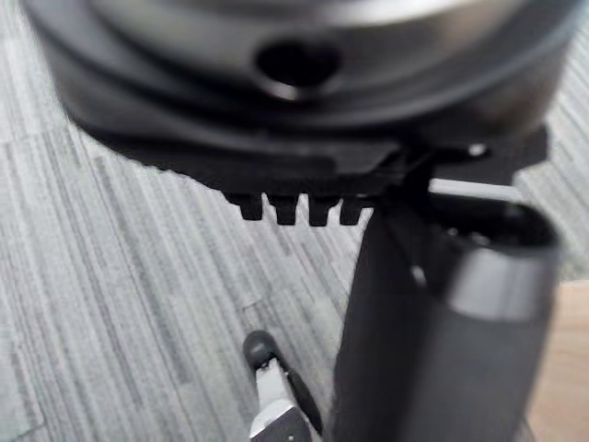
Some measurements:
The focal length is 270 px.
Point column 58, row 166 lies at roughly 484 millimetres from the camera.
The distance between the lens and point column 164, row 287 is 470 millimetres.
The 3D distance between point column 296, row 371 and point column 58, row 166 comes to 554 millimetres.
